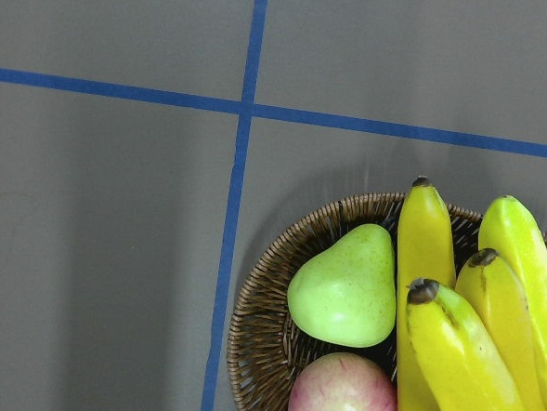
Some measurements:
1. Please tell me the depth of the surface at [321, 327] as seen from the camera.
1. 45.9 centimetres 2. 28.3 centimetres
2. 28.3 centimetres
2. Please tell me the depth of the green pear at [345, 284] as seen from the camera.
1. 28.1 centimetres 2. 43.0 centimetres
1. 28.1 centimetres
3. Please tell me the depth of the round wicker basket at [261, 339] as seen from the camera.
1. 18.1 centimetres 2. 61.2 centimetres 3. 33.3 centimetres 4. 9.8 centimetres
3. 33.3 centimetres
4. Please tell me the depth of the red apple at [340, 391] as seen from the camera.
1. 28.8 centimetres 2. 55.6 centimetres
1. 28.8 centimetres
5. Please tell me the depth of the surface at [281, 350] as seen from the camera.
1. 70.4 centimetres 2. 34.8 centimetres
2. 34.8 centimetres
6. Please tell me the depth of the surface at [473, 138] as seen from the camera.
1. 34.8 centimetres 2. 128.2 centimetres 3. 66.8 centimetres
1. 34.8 centimetres
